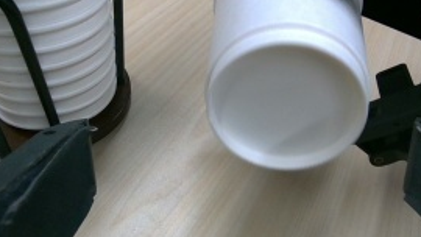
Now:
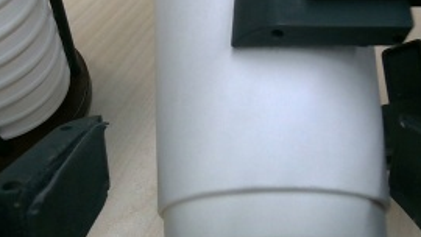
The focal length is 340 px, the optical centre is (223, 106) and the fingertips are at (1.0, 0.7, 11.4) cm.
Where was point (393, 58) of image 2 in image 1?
[385, 77]
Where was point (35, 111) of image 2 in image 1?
[89, 106]
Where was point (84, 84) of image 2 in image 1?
[126, 93]
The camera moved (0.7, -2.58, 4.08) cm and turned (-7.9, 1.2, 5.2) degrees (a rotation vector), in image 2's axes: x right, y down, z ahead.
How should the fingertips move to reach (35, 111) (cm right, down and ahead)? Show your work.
Match in image 1: (89, 106)
Lens distortion: small
With the camera's turn undone = (89, 106) rotated by (7.9, -1.2, -5.2) degrees = (78, 71)
Shift in x = 78 - 35 = 43 px
Pixels from centre = 78 - 223 = -145 px
Depth = (focal length · move right - pixels from centre · move ahead) / shift = (340 · 0.7 - (-145) · 4.08) / 43 = (238 - (-591.6)) / 43 = 829.6 / 43 = 19.3 cm
Right of the camera = (x - centre x) · depth / focal length = (35 - 223) · 19.3 / 340 = -10.7 cm
Down from the camera = (y - centre y) · depth / focal length = (111 - 106) · 19.3 / 340 = 0.3 cm
From the fingertips = (right, down, depth) - fingertips = (-10.7, 0.3, 19.3) - (1.0, 0.7, 11.4) = (-11.7, -0.4, 7.9) cm
If I closed now, would that point be between the fingertips? no
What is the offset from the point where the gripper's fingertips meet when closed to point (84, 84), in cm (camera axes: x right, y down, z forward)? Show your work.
Match in image 1: (126, 93)
Lens distortion: small
With the camera's turn undone = (126, 93) rotated by (7.9, -1.2, -5.2) degrees = (114, 55)
Shift in x = 114 - 84 = 30 px
Pixels from centre = 114 - 223 = -109 px
Depth = (focal length · move right - pixels from centre · move ahead) / shift = (340 · 0.7 - (-109) · 4.08) / 30 = (238 - (-444.72)) / 30 = 682.72 / 30 = 22.8 cm
Right of the camera = (x - centre x) · depth / focal length = (84 - 223) · 22.8 / 340 = -9.3 cm
Down from the camera = (y - centre y) · depth / focal length = (84 - 106) · 22.8 / 340 = -1.5 cm
From the fingertips = (right, down, depth) - fingertips = (-9.3, -1.5, 22.8) - (1.0, 0.7, 11.4) = (-10.3, -2.2, 11.4) cm
If I closed now, would that point be between the fingertips? no
